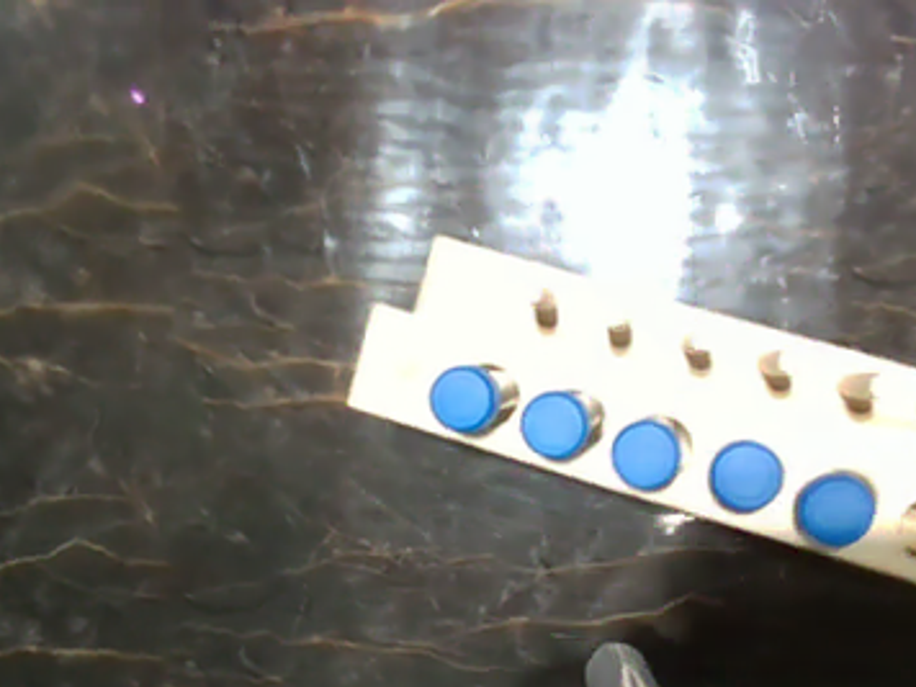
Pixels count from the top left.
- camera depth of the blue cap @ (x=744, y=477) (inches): 13
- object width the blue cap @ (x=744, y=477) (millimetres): 21
